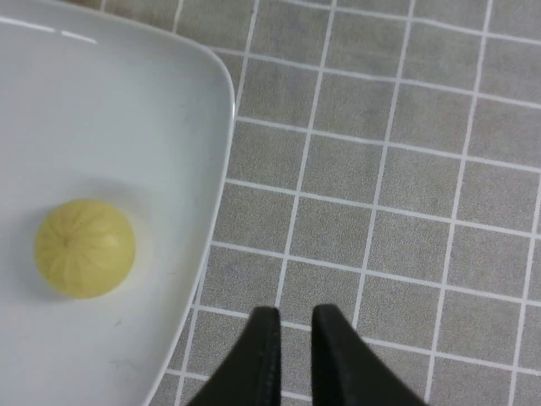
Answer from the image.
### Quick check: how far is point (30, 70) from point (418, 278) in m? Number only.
0.276

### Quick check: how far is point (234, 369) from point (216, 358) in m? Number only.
0.239

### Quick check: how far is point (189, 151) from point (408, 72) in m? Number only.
0.148

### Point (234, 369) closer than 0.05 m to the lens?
no

